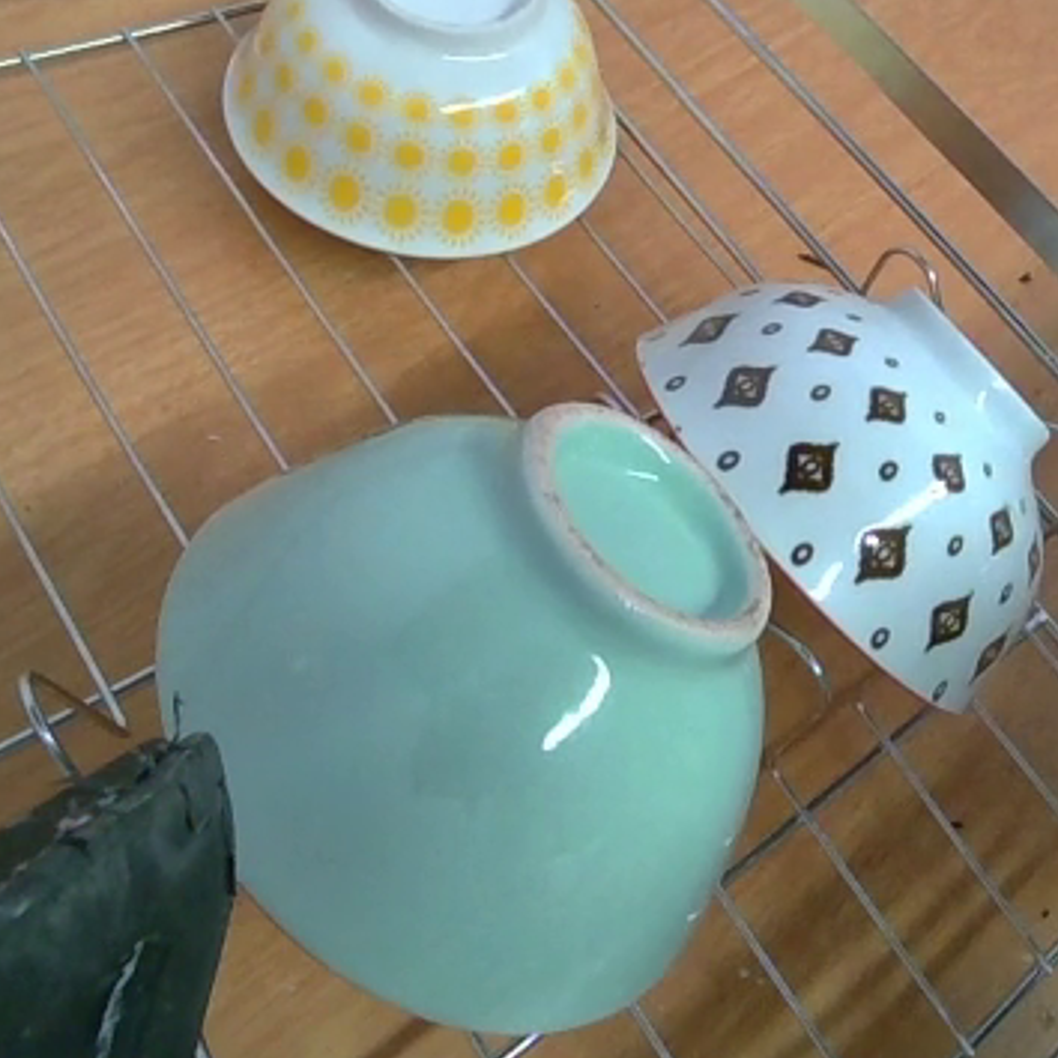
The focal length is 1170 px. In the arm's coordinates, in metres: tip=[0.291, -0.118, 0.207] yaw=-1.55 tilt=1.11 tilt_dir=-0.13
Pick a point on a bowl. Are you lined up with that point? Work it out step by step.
Bowl: at (413, 91)
Spot straight below the gripper: (471, 1012)
Gap right in the picture ≈ -0.036 m
Gap up in the picture ≈ 0.226 m
Picture right, in the arm's axes = (cos(yaw), sin(yaw)) = (cos(-1.55), sin(-1.55)) = (0.021, -1.000)
Picture up, in the arm's axes = (-sin(yaw), cos(yaw)) = (1.000, 0.021)
Move = gap right × picture right + gap up × picture up = -0.036 × (0.021, -1.000) + 0.226 × (1.000, 0.021) = (0.225, 0.041) m
New position = tip + move = (0.291, -0.118) + (0.225, 0.041) = (0.516, -0.077) m
Distance to move = √(0.225² + 0.041²) = 0.229 m
Lined up (within 0.02 m)? 0.229 ≥ 0.02, so no
